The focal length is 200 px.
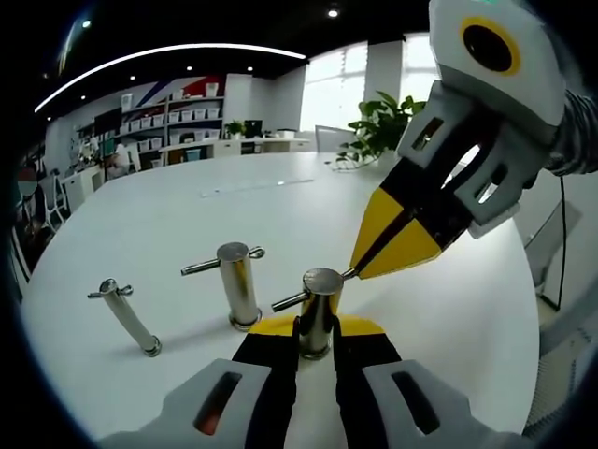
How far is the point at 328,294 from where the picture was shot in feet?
0.293

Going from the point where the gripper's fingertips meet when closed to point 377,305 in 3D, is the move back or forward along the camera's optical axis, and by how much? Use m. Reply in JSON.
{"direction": "forward", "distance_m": 0.044}

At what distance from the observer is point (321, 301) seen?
0.091 meters

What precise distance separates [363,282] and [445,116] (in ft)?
0.522

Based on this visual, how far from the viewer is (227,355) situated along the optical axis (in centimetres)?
10.4

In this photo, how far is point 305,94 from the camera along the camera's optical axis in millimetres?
3735

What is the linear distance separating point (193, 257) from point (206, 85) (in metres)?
5.379

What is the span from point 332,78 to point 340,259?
13.410ft

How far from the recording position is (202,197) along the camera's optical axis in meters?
0.357

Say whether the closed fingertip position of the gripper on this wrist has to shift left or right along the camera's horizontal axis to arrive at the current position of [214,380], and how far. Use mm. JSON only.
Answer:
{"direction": "left", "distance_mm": 35}

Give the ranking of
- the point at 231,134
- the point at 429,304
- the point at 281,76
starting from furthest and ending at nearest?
the point at 281,76
the point at 231,134
the point at 429,304

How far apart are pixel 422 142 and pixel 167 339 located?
0.215 metres

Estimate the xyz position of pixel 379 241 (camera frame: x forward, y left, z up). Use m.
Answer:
(0.103, -0.037, -0.007)

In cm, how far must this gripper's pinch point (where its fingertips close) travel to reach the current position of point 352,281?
8.1

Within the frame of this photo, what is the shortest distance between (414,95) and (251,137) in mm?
2739

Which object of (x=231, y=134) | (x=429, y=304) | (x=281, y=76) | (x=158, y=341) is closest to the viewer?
(x=158, y=341)

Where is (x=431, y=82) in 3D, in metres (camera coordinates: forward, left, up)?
(1.653, -1.527, 1.869)

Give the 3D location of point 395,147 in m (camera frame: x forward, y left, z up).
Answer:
(0.647, -0.314, 0.306)

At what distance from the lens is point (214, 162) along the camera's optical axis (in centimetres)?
74.0

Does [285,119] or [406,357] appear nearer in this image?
[406,357]

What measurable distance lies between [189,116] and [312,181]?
15.764 feet

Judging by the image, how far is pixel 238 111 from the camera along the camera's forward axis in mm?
4268

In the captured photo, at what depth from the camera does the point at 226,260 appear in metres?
0.099

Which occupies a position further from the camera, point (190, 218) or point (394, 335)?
point (190, 218)

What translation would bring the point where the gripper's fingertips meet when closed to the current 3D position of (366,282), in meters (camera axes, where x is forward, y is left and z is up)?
(0.071, -0.051, 0.007)

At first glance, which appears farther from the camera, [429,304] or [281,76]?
[281,76]

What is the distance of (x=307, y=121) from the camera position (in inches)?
151.91
